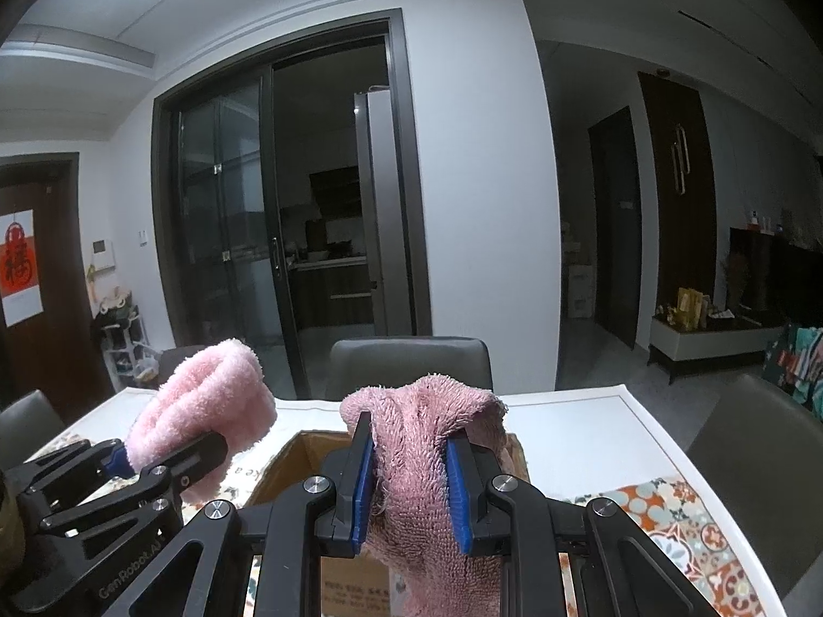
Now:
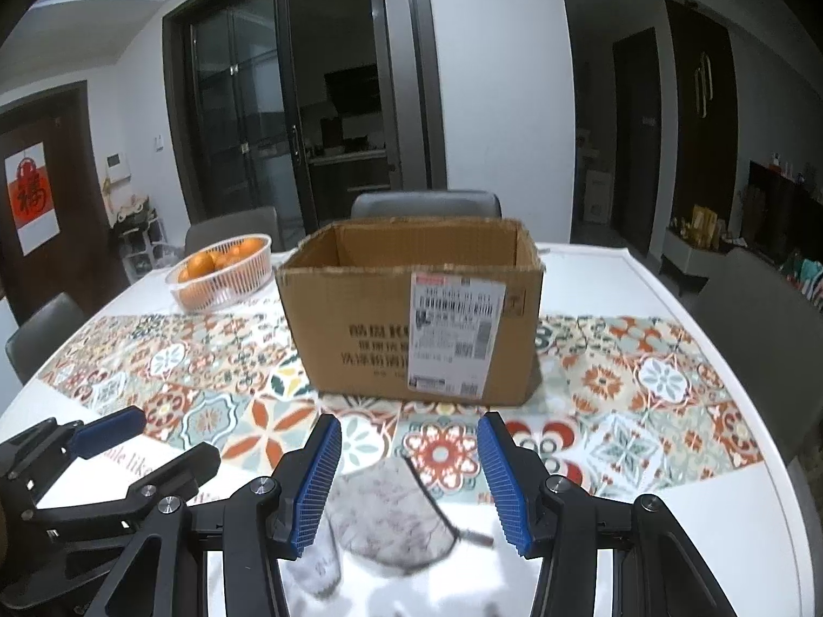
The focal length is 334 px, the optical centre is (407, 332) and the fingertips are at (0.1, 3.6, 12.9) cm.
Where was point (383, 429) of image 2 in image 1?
out of view
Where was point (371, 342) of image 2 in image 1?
[349, 594]
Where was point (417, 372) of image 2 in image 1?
[399, 613]
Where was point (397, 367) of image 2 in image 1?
[379, 610]
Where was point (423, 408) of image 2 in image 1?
out of view
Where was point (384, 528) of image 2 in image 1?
out of view
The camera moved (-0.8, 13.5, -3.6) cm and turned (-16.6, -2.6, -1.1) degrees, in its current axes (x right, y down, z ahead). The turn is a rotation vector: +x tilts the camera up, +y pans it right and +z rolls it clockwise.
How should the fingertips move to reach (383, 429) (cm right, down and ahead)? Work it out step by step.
Same point in image 1: out of view, so can't triangulate
Depth by eye ≈ 31.3 cm
Right of the camera ≈ -2.4 cm
Down from the camera ≈ 9.3 cm
Offset = (right, down, depth) - fingertips = (-2.4, 9.3, 31.3) - (0.1, 3.6, 12.9) = (-2.5, 5.7, 18.4) cm
Between the fingers? no
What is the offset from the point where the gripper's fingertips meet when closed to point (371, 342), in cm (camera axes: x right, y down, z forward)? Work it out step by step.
Same point in image 1: (349, 594)
Lens distortion: too large to triangulate
Depth by eye ≈ 29.8 cm
Right of the camera = (x - centre x) * depth / focal length = (371 - 407) * 29.8 / 334 = -3.2 cm
Down from the camera = (y - centre y) * depth / focal length = (342 - 332) * 29.8 / 334 = 0.9 cm
Offset = (right, down, depth) - fingertips = (-3.2, 0.9, 29.8) - (0.1, 3.6, 12.9) = (-3.3, -2.7, 16.9) cm
Between the fingers? no
